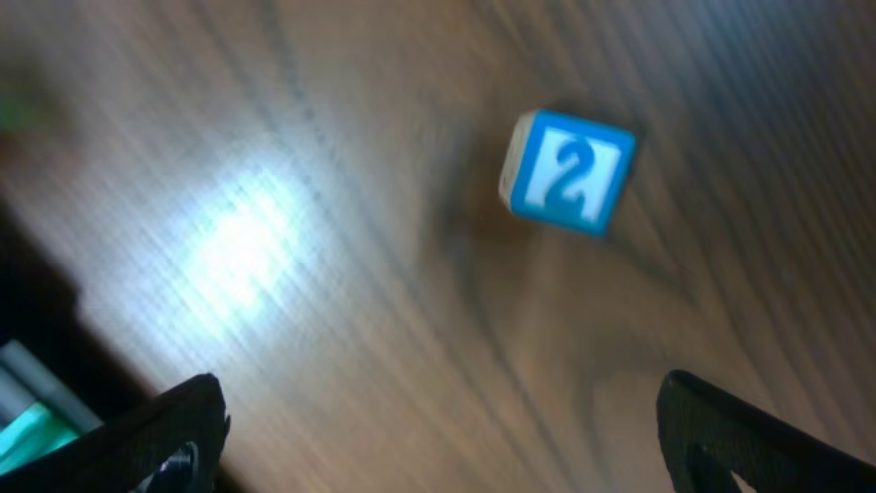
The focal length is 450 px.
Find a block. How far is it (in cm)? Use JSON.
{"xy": [570, 152], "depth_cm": 12.6}
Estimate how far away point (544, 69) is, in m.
0.150
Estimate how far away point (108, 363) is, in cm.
18.3
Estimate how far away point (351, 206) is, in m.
0.163
